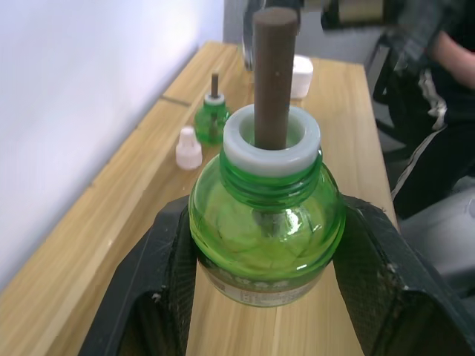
Prompt: A rangefinder aimed at the white ribbed cap at pixel (188, 147) accidentally measured the green bottle at pixel (266, 208) instead. Is the resulting reading for the white ribbed cap at pixel (188, 147) too low or too high?
Options: too low | too high
Response: too low

Prompt: With y pointing up, when moving the mouse from the green bottle at pixel (266, 208) to the white ribbed cap at pixel (188, 147), is the vertical offset negative or positive?
Options: positive | negative
Response: positive

Prompt: If the white ribbed cap at pixel (188, 147) got shoved toward the green bottle at pixel (266, 208), would it move to the right from the camera's view?
Options: no | yes
Response: yes

Prompt: If you rotated the image a full 360 degrees, which side of the white ribbed cap at pixel (188, 147) would the green bottle at pixel (266, 208) be on, right or left?
Options: left | right
Response: right

Prompt: If a grayscale depth render shows close things white and distant things black, which would be whiter, the green bottle at pixel (266, 208) or the white ribbed cap at pixel (188, 147)?
Options: the white ribbed cap | the green bottle
Response: the green bottle

